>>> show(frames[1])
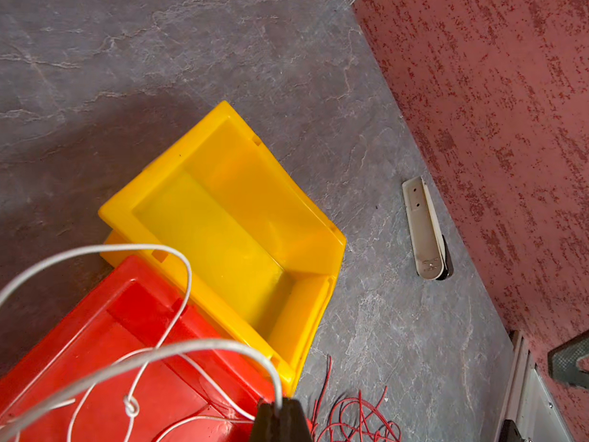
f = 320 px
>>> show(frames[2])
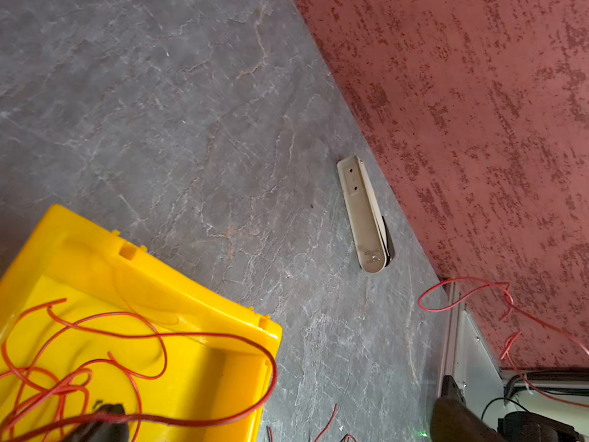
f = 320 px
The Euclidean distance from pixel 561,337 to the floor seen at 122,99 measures 86.3cm.
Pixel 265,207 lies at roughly 34.0cm from the camera.
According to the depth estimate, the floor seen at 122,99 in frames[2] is 25.2cm from the camera.
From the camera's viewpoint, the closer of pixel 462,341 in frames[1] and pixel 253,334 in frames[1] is pixel 253,334 in frames[1].
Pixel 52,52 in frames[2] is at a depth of 22.2cm.
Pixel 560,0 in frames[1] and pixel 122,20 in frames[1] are 60.1cm apart.
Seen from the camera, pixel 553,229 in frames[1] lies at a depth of 59.1cm.
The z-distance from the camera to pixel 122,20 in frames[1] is 28.9cm.
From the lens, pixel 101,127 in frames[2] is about 23.3cm away.
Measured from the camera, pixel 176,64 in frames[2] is 30.4cm away.
